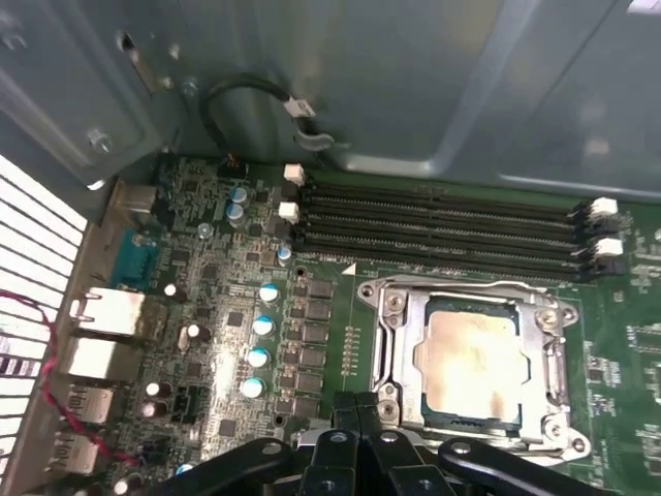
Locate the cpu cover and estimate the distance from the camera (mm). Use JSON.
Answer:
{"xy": [547, 362], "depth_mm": 176}

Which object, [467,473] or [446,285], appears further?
[446,285]

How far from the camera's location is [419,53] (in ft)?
0.468

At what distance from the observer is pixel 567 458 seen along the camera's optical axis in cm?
16.8

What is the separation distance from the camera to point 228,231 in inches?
7.95

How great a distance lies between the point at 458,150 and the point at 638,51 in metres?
0.074

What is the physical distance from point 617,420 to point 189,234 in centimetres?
21.1

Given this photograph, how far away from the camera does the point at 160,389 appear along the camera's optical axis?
0.167 metres

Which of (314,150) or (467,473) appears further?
(314,150)

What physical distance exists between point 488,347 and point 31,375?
0.576 ft

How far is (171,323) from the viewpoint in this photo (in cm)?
18.6

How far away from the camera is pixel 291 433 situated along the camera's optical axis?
0.562 ft

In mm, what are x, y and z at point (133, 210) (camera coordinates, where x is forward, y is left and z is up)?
(178, 85, 18)

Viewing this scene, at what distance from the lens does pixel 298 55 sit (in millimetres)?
150

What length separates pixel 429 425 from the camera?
0.557 feet

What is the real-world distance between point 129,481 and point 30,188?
113 mm

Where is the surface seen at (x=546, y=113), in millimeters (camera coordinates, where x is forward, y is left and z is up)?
(160, -86, 55)

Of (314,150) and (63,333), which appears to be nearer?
(63,333)

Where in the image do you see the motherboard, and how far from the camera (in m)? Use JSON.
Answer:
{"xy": [206, 300], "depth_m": 0.190}
